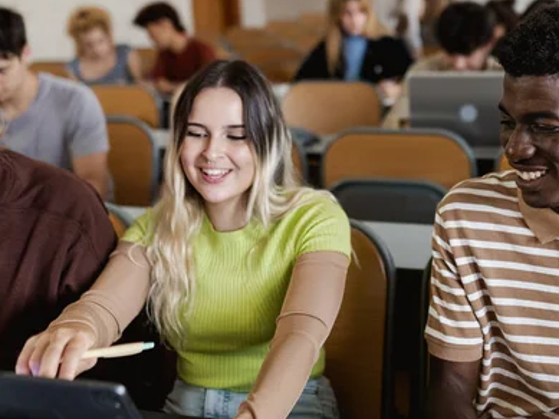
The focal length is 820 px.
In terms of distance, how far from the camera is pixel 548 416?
1.28m

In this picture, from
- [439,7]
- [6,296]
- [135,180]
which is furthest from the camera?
[439,7]

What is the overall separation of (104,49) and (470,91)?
3.10 meters

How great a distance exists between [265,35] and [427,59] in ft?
15.2

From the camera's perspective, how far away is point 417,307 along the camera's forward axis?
1886mm

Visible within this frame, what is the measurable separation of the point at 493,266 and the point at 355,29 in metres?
3.41

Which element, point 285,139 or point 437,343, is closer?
point 437,343

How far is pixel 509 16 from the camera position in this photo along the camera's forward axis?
5.03 meters

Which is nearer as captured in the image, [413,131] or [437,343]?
[437,343]

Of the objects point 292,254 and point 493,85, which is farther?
point 493,85

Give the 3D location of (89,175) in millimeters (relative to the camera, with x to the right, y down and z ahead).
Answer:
(-636, -113, 2775)

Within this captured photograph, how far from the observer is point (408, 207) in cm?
232

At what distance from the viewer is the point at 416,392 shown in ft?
5.66

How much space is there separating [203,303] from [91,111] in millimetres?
1434

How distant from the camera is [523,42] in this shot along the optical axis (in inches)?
45.7

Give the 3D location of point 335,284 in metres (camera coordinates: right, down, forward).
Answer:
(0.10, 0.13, 1.42)

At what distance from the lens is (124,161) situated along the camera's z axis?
10.3ft

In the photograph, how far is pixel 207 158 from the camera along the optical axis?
153cm

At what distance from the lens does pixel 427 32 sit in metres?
6.00

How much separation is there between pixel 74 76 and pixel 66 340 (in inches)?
166

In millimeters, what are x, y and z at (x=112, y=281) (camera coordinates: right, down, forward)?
(-304, 132, 1503)

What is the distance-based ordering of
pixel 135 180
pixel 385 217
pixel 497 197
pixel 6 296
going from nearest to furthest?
pixel 497 197, pixel 6 296, pixel 385 217, pixel 135 180

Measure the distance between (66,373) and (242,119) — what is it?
0.59 meters
